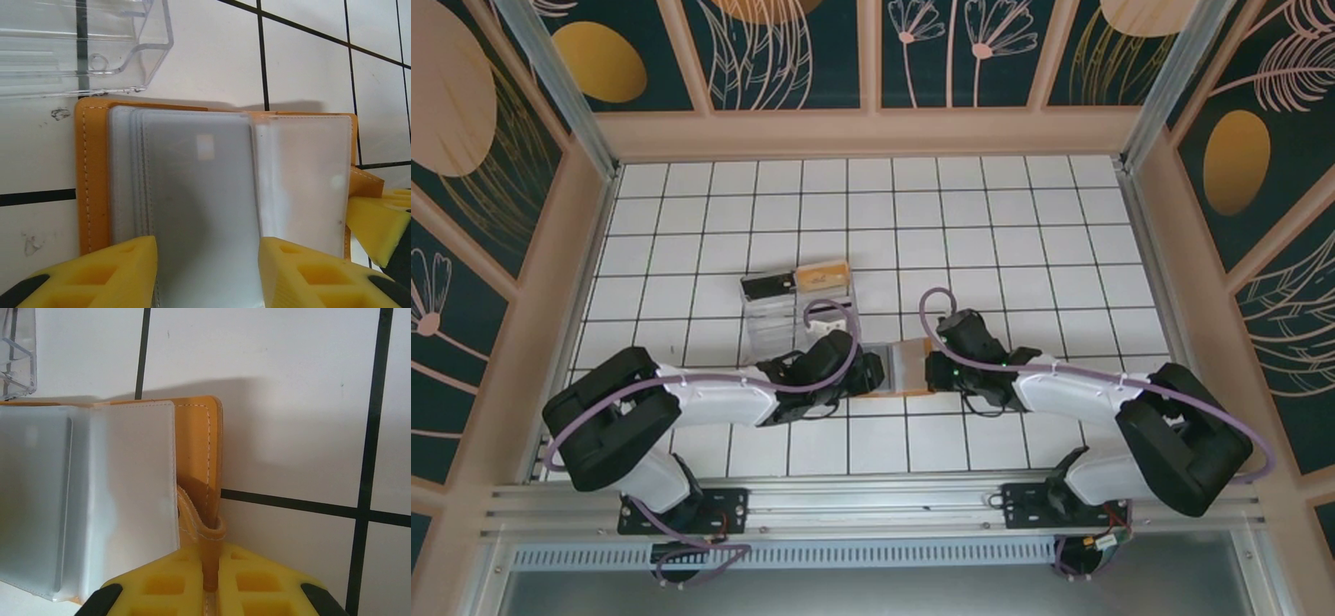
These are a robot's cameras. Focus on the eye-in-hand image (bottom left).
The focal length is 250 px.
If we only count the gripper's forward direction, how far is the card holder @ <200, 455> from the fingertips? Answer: About 1.5 cm
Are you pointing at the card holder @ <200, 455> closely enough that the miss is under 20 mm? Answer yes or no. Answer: No
